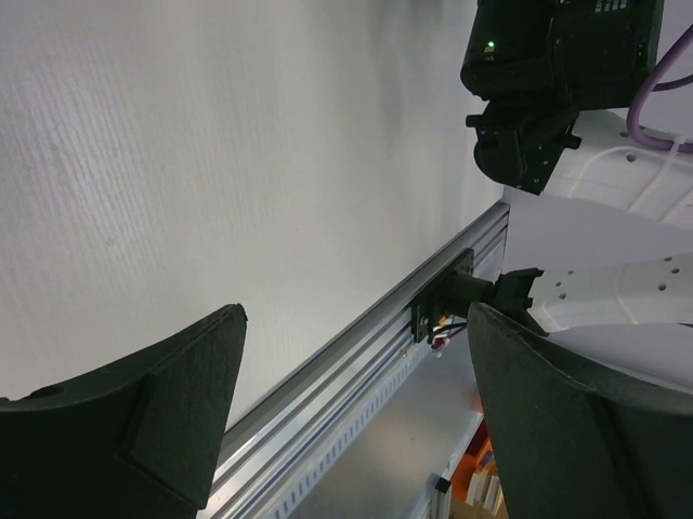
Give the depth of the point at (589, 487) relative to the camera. 2.7 inches.
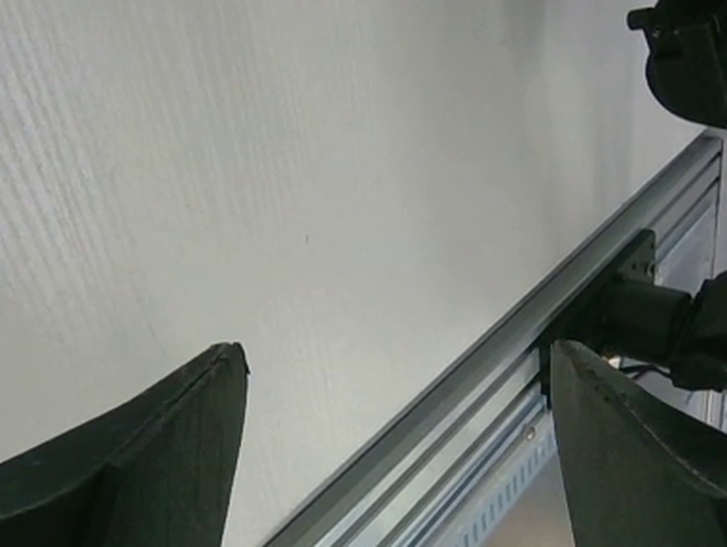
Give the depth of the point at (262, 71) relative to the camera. 11.2 inches.
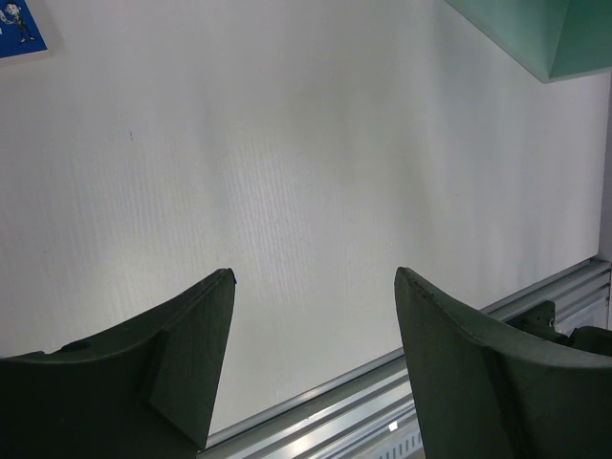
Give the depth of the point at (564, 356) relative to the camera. 2.5 inches.
